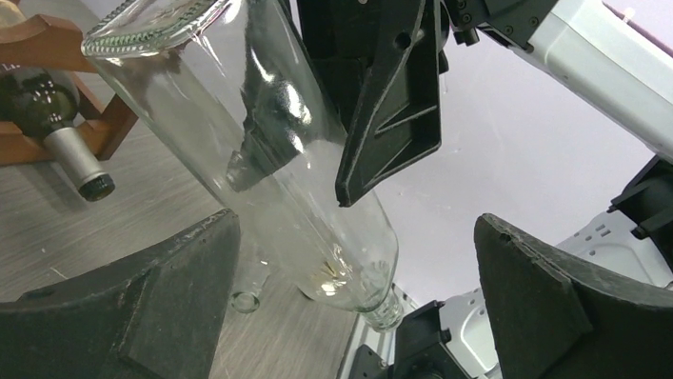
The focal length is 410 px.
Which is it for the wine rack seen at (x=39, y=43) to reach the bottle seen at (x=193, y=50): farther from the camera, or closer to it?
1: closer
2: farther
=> 1
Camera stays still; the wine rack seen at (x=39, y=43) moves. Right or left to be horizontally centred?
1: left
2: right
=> 2
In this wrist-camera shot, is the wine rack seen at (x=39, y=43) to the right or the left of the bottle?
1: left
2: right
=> 1
